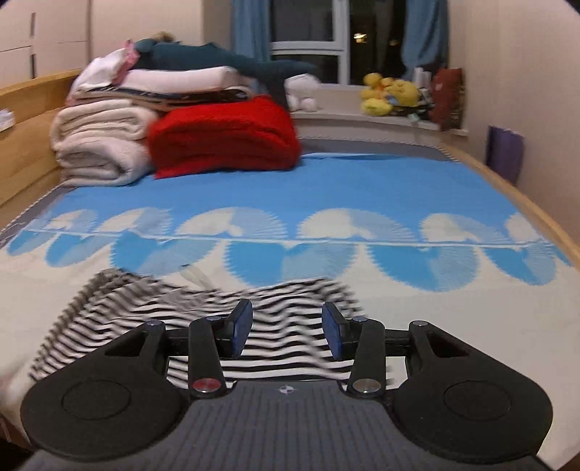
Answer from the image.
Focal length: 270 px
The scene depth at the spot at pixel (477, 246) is 21.8 in.
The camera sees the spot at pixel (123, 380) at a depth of 2.0 in.
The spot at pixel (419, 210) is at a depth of 27.8 in.
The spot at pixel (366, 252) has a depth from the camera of 21.9 in.
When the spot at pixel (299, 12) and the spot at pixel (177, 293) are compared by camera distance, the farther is the spot at pixel (299, 12).
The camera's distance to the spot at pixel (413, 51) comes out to 55.7 in.
